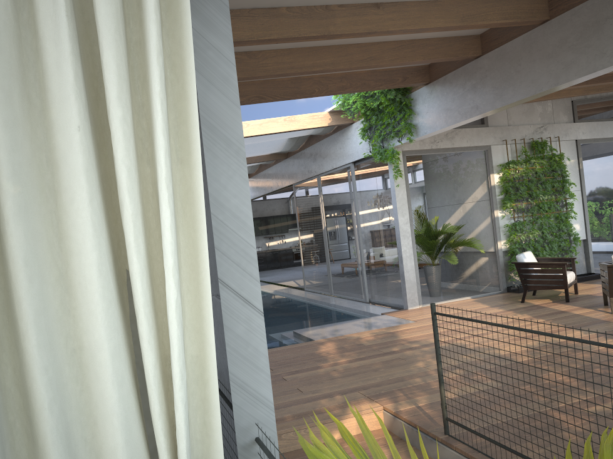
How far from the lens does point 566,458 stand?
101 centimetres

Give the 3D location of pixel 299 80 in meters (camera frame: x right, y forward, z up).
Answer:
(-0.09, 7.32, 1.96)

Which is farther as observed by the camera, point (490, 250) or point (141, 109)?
point (490, 250)

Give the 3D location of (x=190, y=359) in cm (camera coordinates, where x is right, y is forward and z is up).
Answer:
(-36, 170, -40)

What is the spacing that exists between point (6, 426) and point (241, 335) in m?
0.70

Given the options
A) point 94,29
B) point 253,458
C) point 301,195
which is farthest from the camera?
point 301,195

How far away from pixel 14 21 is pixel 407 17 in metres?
4.38

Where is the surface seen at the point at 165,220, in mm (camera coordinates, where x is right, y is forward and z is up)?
(-402, 1585, 27)

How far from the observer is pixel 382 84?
304 inches

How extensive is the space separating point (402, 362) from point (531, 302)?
373cm

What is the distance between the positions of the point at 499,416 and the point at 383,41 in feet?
14.1

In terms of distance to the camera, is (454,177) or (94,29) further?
(454,177)

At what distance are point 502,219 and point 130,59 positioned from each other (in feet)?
30.4

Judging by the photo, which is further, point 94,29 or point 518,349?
point 518,349

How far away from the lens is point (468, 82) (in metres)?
7.14

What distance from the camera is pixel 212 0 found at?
183 centimetres

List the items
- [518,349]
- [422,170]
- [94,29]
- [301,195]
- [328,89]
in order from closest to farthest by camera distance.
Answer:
[94,29] → [518,349] → [328,89] → [422,170] → [301,195]

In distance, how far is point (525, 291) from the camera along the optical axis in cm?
862

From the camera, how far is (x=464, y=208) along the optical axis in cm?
974

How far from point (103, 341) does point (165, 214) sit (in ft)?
1.27

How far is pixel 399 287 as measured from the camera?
31.6 ft

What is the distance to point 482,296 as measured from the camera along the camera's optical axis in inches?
384

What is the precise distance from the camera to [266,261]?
2356cm
